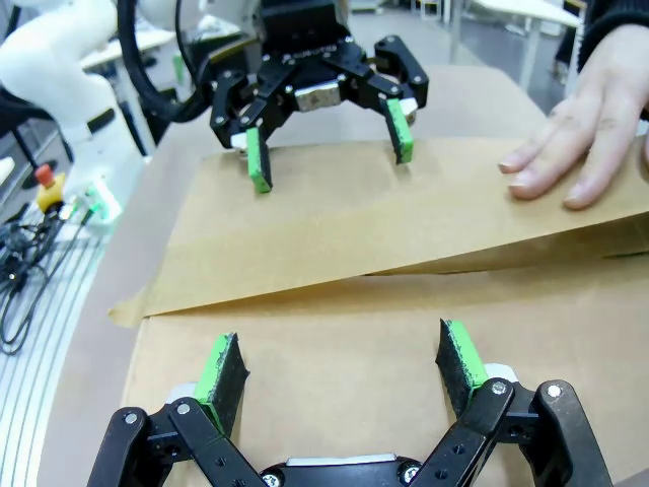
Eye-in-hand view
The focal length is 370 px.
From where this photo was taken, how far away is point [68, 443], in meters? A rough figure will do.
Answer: 0.25 meters
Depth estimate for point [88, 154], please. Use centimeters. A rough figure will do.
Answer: 55 centimeters
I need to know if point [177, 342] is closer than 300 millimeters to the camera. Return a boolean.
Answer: true
